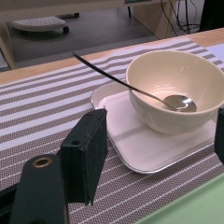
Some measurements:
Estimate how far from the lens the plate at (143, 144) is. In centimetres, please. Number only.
24.4

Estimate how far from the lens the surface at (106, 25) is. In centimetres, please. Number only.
187.4

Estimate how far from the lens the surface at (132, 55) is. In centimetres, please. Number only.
38.9

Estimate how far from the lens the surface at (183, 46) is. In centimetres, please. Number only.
41.3

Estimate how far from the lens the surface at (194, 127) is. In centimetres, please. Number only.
21.7

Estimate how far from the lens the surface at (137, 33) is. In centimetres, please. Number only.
177.3

